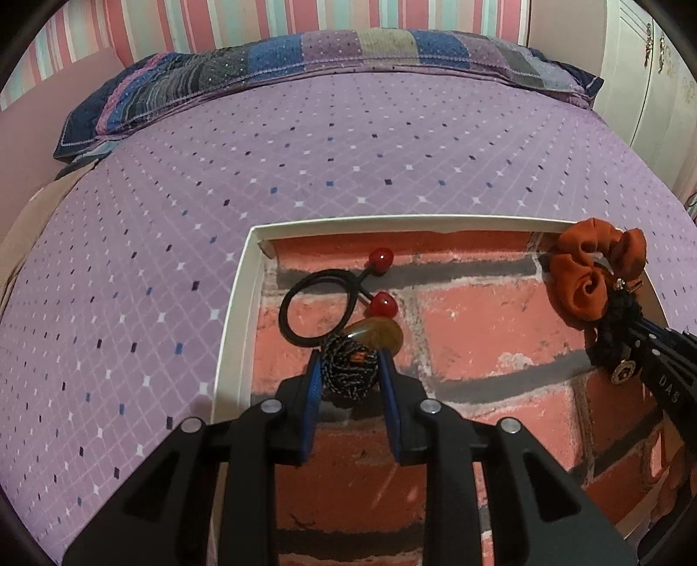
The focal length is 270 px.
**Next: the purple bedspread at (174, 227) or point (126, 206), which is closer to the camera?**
The purple bedspread at (174, 227).

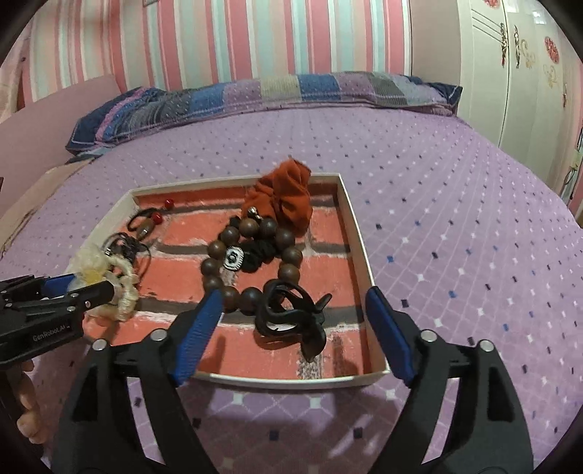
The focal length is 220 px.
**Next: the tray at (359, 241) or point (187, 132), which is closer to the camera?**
The tray at (359, 241).

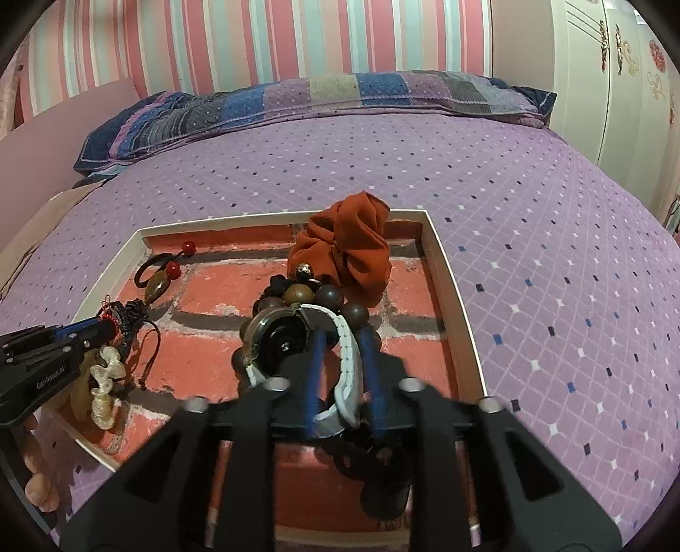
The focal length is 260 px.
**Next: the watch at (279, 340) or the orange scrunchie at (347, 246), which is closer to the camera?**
The watch.

